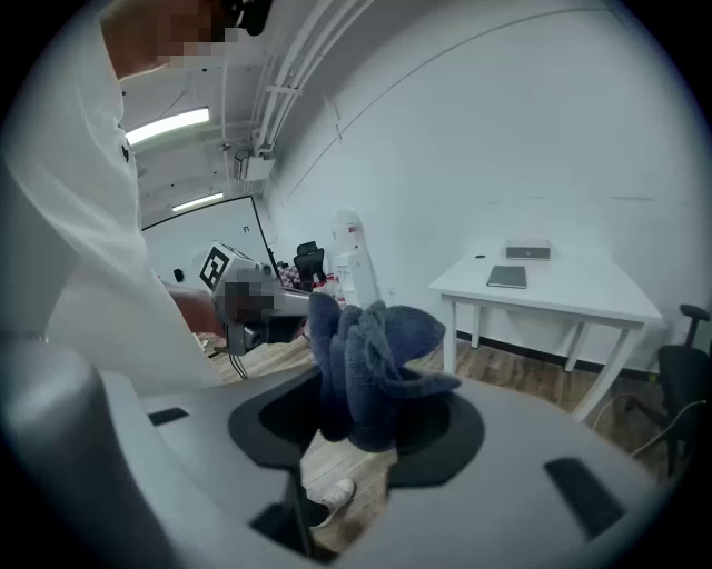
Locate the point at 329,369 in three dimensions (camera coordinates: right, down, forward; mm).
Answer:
(-16, 51, 89)

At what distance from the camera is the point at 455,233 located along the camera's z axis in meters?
1.073

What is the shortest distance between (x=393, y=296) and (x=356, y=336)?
5.780 feet

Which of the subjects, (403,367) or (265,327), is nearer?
(403,367)

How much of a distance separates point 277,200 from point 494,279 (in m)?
4.118

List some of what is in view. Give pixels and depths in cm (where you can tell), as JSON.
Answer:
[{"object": "white counter", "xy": [579, 290]}, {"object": "notebook", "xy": [508, 276], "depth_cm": 55.3}, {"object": "cloth", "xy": [372, 360], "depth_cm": 7.7}]

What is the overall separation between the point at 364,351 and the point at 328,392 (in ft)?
0.128

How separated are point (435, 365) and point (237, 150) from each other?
403.6cm

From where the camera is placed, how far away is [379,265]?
179.6 cm

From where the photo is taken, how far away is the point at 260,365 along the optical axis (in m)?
1.565

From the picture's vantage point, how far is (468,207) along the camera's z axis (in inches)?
36.82

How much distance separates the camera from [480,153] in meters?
0.736

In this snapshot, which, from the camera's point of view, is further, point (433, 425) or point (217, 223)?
point (217, 223)

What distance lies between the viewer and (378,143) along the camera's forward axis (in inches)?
47.80

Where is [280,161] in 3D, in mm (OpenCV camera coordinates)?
(-1463, -2319, 2657)

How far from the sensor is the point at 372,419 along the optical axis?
7.4 centimetres

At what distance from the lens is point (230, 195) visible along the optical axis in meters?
3.270
